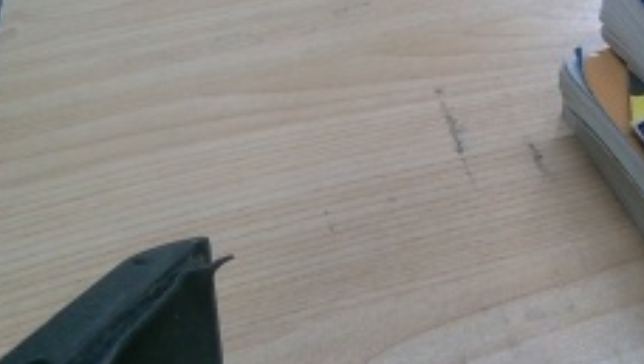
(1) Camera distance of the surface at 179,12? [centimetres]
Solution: Approximately 25.4 cm
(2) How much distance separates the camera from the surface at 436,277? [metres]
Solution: Approximately 0.157 m
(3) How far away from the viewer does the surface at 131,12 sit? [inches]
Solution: Approximately 10.2 in
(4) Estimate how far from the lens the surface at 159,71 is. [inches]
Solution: Approximately 9.1 in
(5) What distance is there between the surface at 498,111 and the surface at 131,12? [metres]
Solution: Approximately 0.152 m
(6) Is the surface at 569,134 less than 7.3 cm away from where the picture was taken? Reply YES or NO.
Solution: NO
